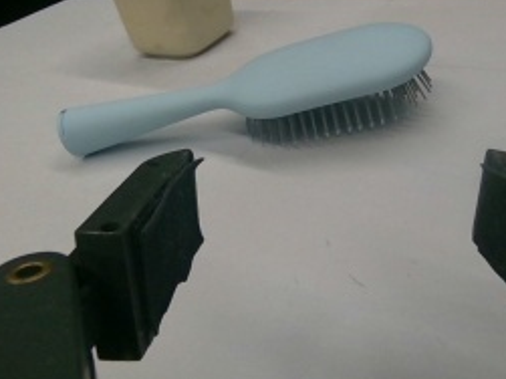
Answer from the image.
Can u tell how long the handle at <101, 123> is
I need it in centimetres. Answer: It's about 9.4 centimetres long.
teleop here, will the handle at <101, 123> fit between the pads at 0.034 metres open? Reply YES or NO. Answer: YES.
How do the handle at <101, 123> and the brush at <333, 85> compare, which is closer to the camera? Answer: The brush is nearer.
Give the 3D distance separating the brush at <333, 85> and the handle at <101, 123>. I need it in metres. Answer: That's roughly 0.139 metres.
